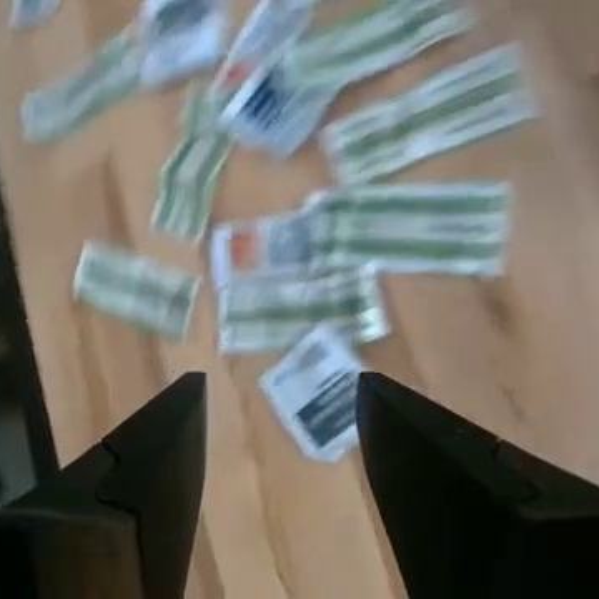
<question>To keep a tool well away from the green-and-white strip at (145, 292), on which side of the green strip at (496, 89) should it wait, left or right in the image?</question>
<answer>right</answer>
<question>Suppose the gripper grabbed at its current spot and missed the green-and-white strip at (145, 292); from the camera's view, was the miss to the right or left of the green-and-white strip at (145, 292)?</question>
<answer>right</answer>
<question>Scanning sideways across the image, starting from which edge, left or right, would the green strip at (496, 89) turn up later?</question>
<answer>left</answer>
